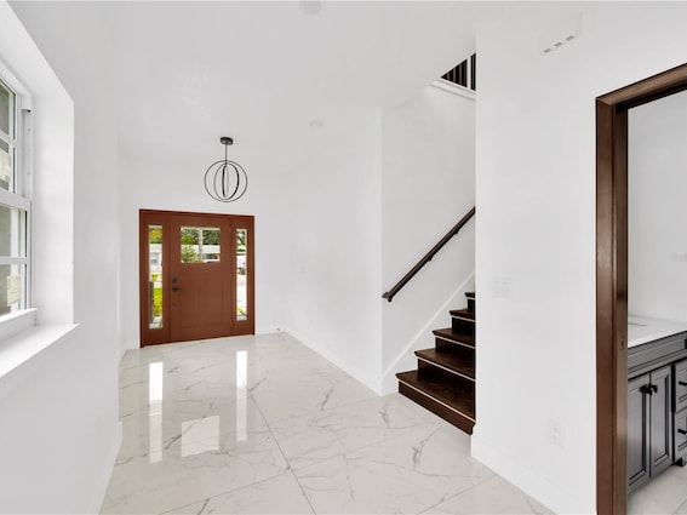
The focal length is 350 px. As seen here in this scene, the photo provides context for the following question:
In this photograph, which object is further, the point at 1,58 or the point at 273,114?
the point at 273,114

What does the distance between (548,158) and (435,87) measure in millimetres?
1968

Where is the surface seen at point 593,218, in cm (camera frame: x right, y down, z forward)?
(113, -18, 162)

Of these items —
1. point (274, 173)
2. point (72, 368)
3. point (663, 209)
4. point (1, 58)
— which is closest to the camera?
point (1, 58)

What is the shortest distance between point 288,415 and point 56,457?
178 cm

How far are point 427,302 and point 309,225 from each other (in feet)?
6.68

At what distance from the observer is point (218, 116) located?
3264 mm

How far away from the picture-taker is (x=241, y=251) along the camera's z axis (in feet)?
17.3

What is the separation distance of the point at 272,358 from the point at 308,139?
2.63 metres

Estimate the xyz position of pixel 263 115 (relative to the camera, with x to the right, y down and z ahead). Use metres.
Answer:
(-0.77, -1.36, 3.27)

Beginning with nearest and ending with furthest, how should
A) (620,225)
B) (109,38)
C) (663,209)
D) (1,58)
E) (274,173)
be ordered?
(1,58) < (620,225) < (109,38) < (663,209) < (274,173)

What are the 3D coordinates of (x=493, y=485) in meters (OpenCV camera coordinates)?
(0.82, 1.25, 1.94)

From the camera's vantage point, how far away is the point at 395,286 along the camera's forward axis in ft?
10.4

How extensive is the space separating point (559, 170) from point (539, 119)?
0.30 m

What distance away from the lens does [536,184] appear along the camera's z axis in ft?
6.03

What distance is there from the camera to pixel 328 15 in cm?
191

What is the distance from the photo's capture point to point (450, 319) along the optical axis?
3.51 m

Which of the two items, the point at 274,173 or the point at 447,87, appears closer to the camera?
the point at 447,87

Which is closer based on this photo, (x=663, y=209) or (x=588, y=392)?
(x=588, y=392)

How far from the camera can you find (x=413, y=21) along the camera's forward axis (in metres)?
1.99

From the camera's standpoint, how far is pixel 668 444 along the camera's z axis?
2035 millimetres

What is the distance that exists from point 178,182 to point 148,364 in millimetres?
2459

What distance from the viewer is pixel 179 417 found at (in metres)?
2.61
